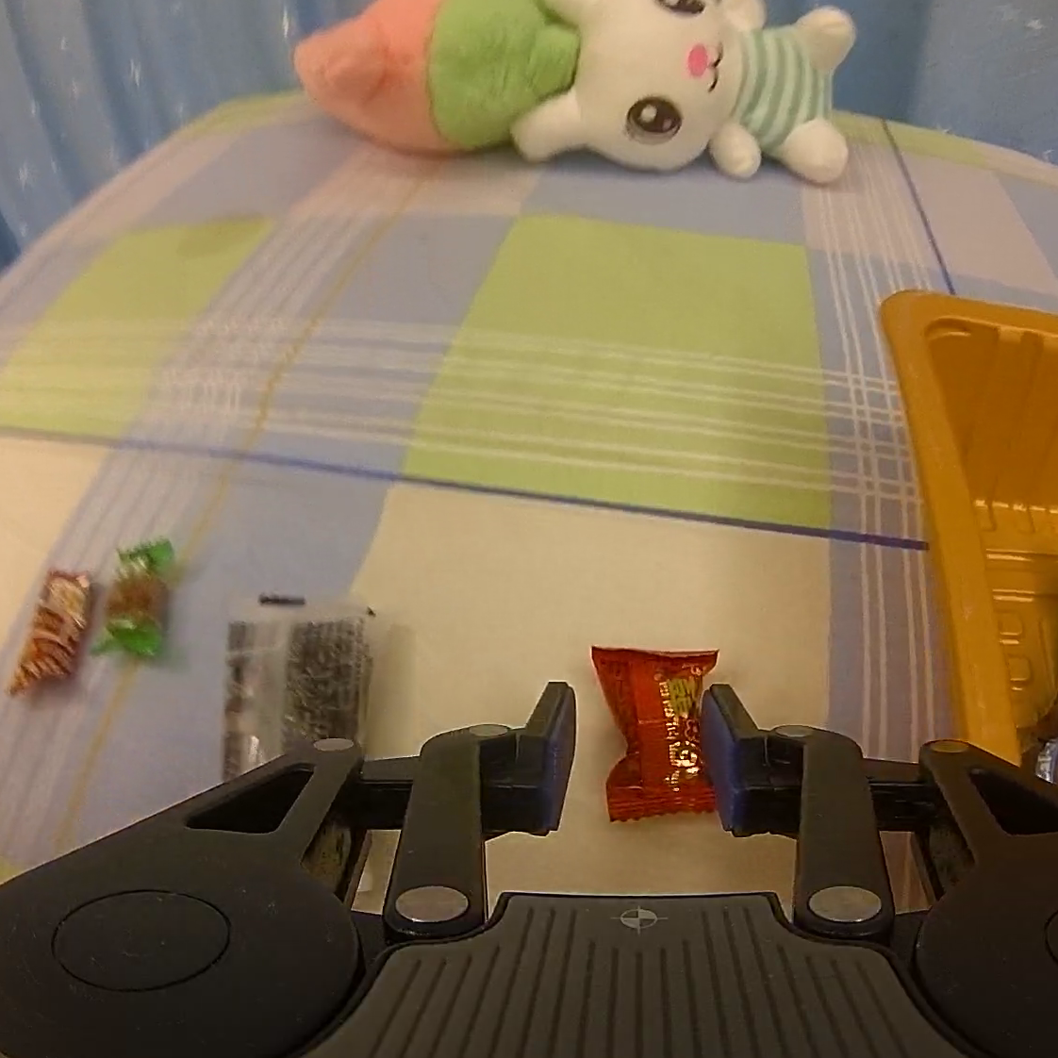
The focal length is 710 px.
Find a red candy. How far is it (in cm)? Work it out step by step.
Pixel: (654, 729)
Opposite edges: (650, 817), (654, 650)
Span in the image = √((654 − 650)² + (817 − 650)²) = 167 px
True span ≈ 4.3 cm
Distance = focal length × true span / span in the image = 710 × 4.3 / 167 = 18.3 cm
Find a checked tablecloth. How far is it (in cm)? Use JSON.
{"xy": [640, 323], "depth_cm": 28.6}
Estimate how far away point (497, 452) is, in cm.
24.4
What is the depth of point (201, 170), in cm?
41.5
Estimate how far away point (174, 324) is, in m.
0.297
